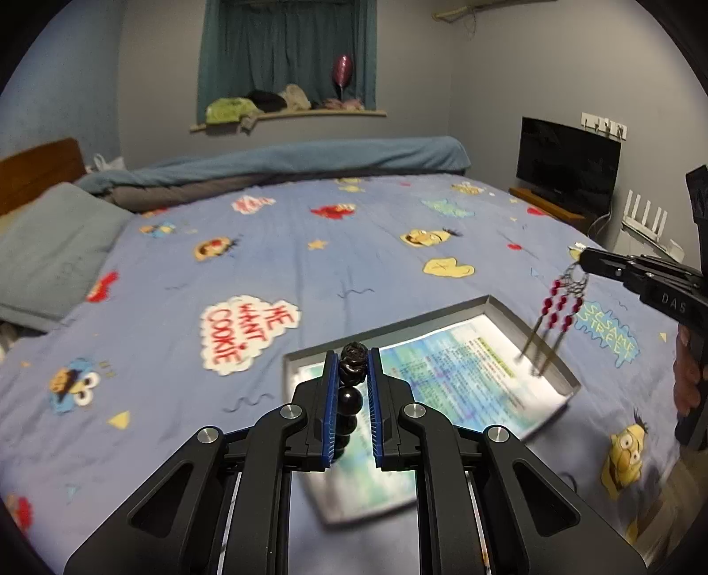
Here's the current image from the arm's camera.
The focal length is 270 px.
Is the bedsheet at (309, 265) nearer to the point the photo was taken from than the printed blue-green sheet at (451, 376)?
Nope

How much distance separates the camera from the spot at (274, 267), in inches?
About 19.7 in

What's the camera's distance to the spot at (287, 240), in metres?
About 0.594 m

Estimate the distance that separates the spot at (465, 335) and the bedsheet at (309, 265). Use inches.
About 12.0 in

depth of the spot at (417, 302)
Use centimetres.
About 40.7 cm

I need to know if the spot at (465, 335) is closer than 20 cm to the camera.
Nope

